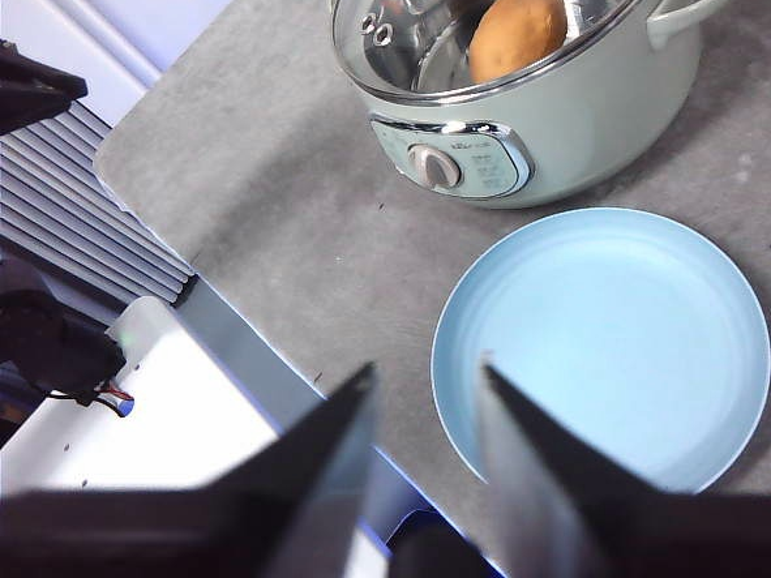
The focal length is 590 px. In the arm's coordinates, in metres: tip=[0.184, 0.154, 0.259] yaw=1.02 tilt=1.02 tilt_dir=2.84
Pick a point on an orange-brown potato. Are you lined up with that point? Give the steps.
Orange-brown potato: pixel (518, 30)
Where the gripper would land if it went straight down: (589, 551)
Error right in the image ≈ 0.015 m, after correcting for the viewing angle (in raw pixels, the point is left of the landing spot)
Error up in the image ≈ 0.305 m
Image right, in the arm's axes = (cos(yaw), sin(yaw)) = (cos(1.02), sin(1.02)) = (0.523, 0.852)
Image up, in the arm's axes = (-sin(yaw), cos(yaw)) = (-0.852, 0.523)
Move = error right × image right + error up × image up = 0.015 × (0.523, 0.852) + 0.305 × (-0.852, 0.523) = (-0.252, 0.172) m
New position = tip + move = (0.184, 0.154) + (-0.252, 0.172) = (-0.068, 0.326) m
Length of the move = √((-0.252)² + 0.172²) = 0.305 m
Lined up (within 0.02 m)? 0.305 ≥ 0.02, so no
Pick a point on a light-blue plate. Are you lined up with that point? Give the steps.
Light-blue plate: pixel (599, 343)
Where the gripper would land if it went straight down: (589, 551)
Error right in the image ≈ 0.026 m
Error up in the image ≈ 0.117 m
Image right, in the arm's axes = (cos(yaw), sin(yaw)) = (cos(1.02), sin(1.02)) = (0.523, 0.852)
Image up, in the arm's axes = (-sin(yaw), cos(yaw)) = (-0.852, 0.523)
Move = error right × image right + error up × image up = 0.026 × (0.523, 0.852) + 0.117 × (-0.852, 0.523) = (-0.086, 0.083) m
New position = tip + move = (0.184, 0.154) + (-0.086, 0.083) = (0.098, 0.237) m
Length of the move = √((-0.086)² + 0.083²) = 0.120 m
Lined up (within 0.02 m)? 0.120 ≥ 0.02, so no
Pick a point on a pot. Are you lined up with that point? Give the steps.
Pot: pixel (548, 108)
Where the gripper would land if it went straight down: (589, 551)
Error right in the image ≈ 0.027 m, after correcting for the viewing angle (in raw pixels, the point is left of the landing spot)
Error up in the image ≈ 0.218 m
Image right, in the arm's axes = (cos(yaw), sin(yaw)) = (cos(1.02), sin(1.02)) = (0.523, 0.852)
Image up, in the arm's axes = (-sin(yaw), cos(yaw)) = (-0.852, 0.523)
Move = error right × image right + error up × image up = 0.027 × (0.523, 0.852) + 0.218 × (-0.852, 0.523) = (-0.172, 0.137) m
New position = tip + move = (0.184, 0.154) + (-0.172, 0.137) = (0.012, 0.291) m
Length of the move = √((-0.172)² + 0.137²) = 0.220 m
Lined up (within 0.02 m)? 0.220 ≥ 0.02, so no
